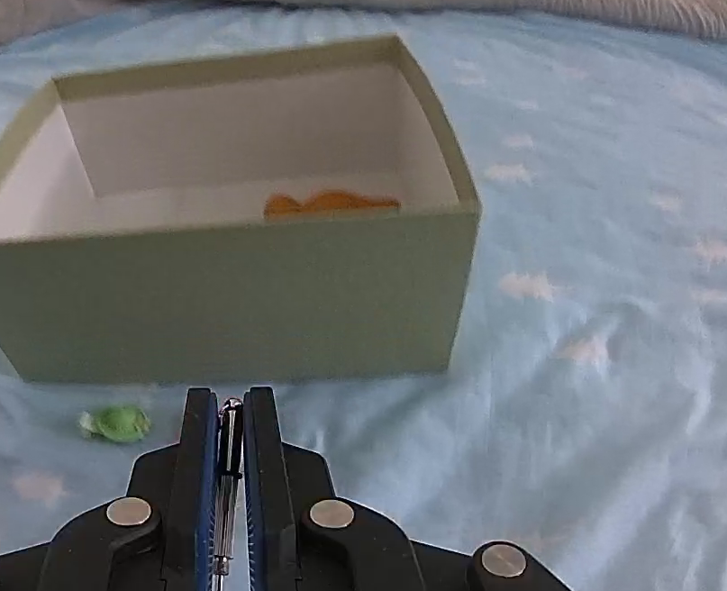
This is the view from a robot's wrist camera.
the spot at (x=638, y=387) camera distance: 27 cm
the spot at (x=337, y=462) or the spot at (x=374, y=50) farther away: the spot at (x=374, y=50)
the spot at (x=31, y=132)/the spot at (x=99, y=314) farther from lens: the spot at (x=31, y=132)
the spot at (x=374, y=50)–the spot at (x=638, y=387) distance: 25 cm
the spot at (x=25, y=531) camera distance: 20 cm
